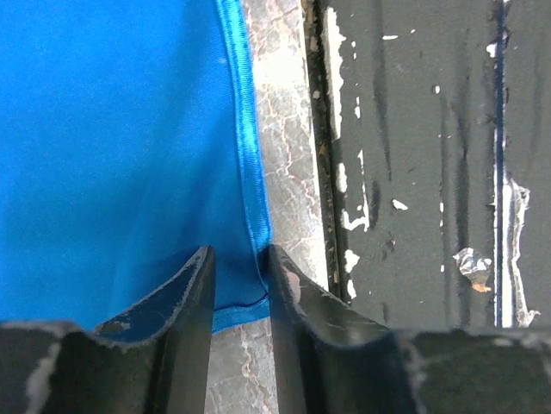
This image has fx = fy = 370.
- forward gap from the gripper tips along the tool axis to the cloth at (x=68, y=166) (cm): 2.8
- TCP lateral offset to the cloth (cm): left by 6.9
